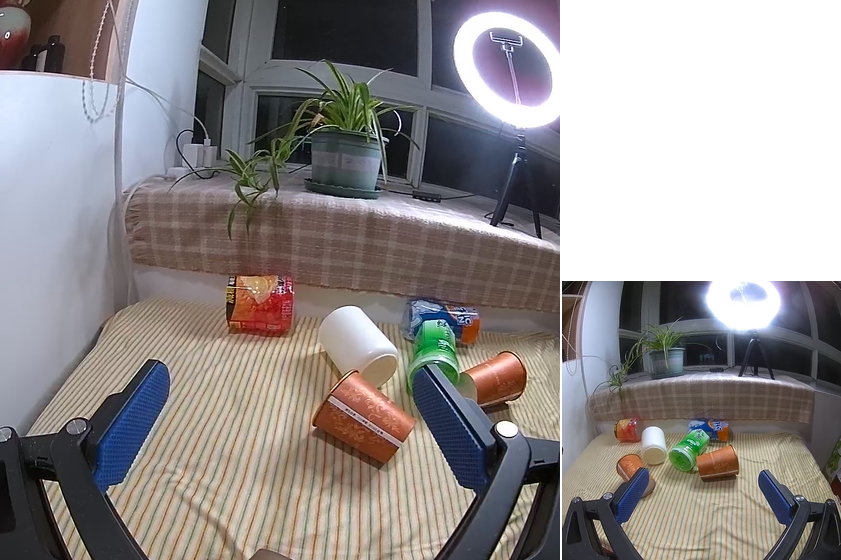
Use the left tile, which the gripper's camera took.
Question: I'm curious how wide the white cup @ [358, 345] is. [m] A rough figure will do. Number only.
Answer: 0.07

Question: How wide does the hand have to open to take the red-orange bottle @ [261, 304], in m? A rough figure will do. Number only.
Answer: 0.09

